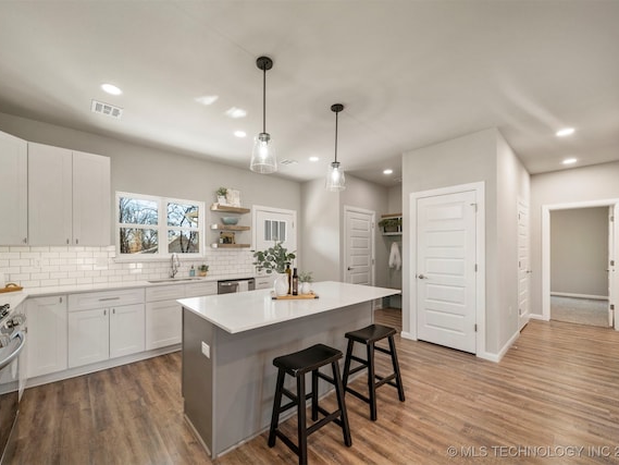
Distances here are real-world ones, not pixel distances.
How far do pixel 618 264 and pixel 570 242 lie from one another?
380 centimetres

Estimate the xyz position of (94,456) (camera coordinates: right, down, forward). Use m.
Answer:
(-1.45, 1.51, 1.84)

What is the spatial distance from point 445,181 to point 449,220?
1.77 feet

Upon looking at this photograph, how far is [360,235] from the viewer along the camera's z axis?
6016 millimetres

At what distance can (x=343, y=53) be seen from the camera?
2123 millimetres

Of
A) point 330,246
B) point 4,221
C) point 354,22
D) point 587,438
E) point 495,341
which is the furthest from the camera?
point 330,246

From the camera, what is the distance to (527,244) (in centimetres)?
518

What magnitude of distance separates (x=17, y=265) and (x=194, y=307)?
8.16 ft

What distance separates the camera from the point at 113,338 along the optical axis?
3.16 metres

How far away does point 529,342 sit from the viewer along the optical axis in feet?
13.8

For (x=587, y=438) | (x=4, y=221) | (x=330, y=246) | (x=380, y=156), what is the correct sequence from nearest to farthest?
1. (x=587, y=438)
2. (x=4, y=221)
3. (x=380, y=156)
4. (x=330, y=246)

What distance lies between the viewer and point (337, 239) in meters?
5.48

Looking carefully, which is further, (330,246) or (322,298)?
(330,246)

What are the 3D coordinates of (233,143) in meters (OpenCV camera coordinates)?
(-1.05, -1.23, 3.85)

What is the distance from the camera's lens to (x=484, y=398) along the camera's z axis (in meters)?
2.68

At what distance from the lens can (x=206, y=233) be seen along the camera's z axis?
4.61 meters

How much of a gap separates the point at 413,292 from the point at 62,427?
4.09 meters

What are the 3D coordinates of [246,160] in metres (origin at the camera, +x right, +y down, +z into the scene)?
(-1.05, -1.18, 4.61)

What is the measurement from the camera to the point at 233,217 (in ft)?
16.1

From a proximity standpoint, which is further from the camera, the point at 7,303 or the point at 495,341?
the point at 495,341

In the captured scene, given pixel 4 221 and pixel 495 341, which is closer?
pixel 4 221

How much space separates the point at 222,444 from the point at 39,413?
1720 mm

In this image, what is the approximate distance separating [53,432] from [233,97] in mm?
3108
